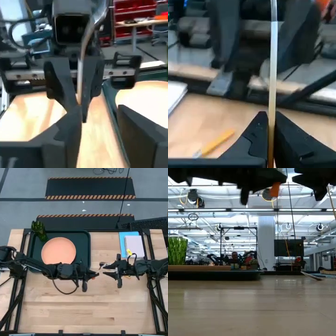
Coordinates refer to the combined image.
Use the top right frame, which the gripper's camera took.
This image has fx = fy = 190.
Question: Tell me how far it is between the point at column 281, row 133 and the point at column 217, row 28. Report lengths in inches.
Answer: They're about 4.6 inches apart.

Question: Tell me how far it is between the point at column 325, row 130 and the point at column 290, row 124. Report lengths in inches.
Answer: They're about 16.9 inches apart.

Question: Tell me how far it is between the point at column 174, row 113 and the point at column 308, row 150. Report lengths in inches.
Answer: They're about 17.1 inches apart.

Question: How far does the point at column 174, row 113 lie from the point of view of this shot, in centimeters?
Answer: Looks like 44.4 centimeters.

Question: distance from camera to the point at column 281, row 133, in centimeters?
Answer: Approximately 7.7 centimeters.

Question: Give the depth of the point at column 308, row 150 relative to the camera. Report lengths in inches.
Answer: 2.5 inches, roughly.

